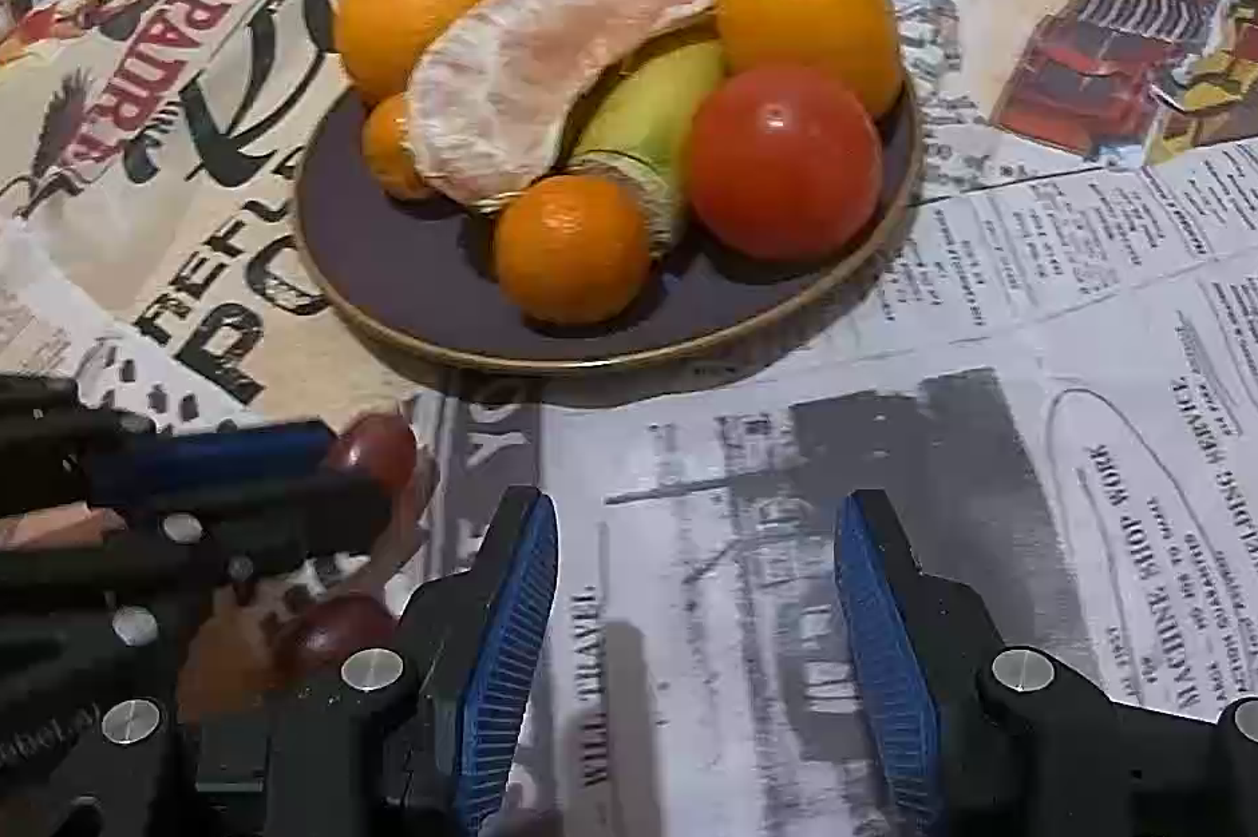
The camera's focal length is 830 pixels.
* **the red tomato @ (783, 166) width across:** 5 centimetres
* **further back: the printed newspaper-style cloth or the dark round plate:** The dark round plate
